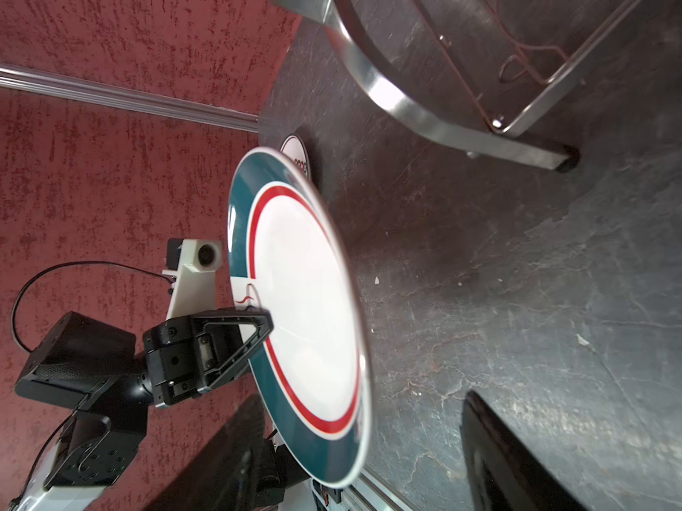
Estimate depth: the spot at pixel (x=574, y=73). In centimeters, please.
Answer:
about 10.7 centimeters
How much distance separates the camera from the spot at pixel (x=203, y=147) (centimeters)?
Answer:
about 82.7 centimeters
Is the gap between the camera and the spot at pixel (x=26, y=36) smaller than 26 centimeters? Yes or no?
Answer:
no
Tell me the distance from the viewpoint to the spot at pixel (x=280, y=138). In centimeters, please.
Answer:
about 66.8 centimeters
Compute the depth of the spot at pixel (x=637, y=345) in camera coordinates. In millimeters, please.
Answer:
about 151 millimeters
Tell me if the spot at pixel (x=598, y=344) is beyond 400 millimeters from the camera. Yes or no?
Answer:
no
